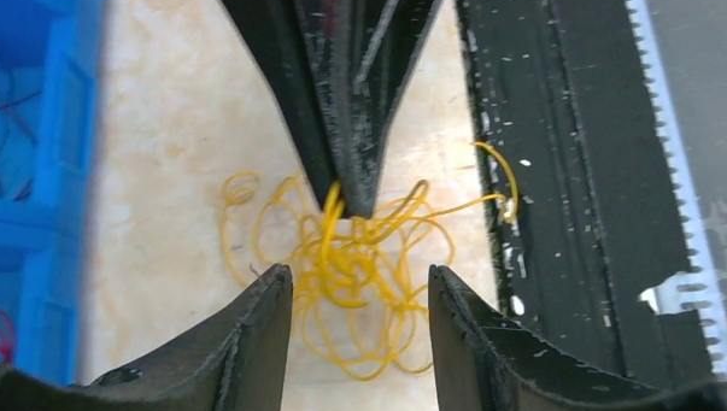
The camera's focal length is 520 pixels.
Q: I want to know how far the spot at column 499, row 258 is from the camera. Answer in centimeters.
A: ~33.6cm
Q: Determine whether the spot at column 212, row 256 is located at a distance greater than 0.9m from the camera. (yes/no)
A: no
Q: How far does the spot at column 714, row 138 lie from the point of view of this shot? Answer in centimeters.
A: ~34.6cm
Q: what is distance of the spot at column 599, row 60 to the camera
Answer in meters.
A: ~0.364m
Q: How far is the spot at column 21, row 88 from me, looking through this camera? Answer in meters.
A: ~0.377m
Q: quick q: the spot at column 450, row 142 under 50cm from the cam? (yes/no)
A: yes
